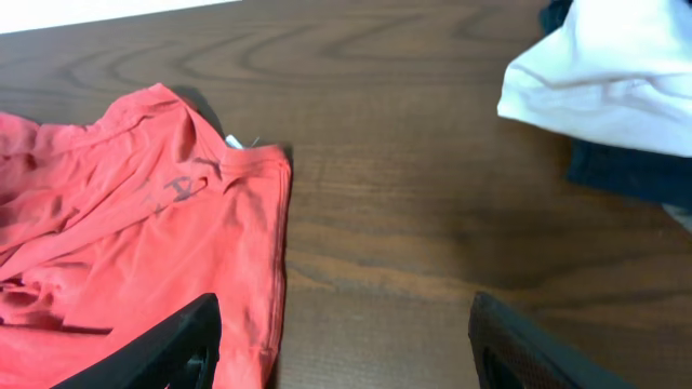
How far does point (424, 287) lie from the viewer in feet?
0.825

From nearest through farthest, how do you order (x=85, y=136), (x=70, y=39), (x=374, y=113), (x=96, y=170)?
(x=374, y=113) → (x=96, y=170) → (x=85, y=136) → (x=70, y=39)

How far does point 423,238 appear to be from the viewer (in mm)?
267

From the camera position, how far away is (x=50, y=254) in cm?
35.6

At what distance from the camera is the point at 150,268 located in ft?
1.044

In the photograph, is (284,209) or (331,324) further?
(284,209)

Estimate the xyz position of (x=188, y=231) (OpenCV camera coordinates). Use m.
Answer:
(-0.142, 0.036, 0.322)

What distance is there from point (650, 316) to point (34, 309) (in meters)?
0.489

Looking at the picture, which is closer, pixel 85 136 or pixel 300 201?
pixel 300 201

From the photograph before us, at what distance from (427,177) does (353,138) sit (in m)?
0.079

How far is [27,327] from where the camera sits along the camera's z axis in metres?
0.314

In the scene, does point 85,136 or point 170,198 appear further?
point 85,136

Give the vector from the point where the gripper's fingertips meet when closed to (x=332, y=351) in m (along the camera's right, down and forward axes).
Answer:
(-0.007, 0.078, 0.154)

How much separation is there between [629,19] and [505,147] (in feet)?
0.355

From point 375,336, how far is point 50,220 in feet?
1.225

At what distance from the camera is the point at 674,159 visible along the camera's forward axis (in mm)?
204

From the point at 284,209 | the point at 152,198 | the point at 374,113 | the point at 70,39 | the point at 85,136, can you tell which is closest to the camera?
the point at 284,209

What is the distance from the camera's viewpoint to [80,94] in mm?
467

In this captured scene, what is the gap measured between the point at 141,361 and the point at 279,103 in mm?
329

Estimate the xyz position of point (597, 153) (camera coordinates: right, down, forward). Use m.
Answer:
(0.169, -0.026, 0.231)

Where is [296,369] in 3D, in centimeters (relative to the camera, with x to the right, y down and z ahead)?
(-3.3, 12.6, 25.0)

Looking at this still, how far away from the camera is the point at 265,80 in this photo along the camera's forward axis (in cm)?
38.5

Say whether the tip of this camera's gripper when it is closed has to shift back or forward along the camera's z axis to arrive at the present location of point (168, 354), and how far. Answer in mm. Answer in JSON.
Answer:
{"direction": "back", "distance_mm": 27}

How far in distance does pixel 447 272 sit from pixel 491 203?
0.207 feet

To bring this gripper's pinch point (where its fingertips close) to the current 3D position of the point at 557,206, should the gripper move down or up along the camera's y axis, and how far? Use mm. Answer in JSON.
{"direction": "up", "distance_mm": 25}

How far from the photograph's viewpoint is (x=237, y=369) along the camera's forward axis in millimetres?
256

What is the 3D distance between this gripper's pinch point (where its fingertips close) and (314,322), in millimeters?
179
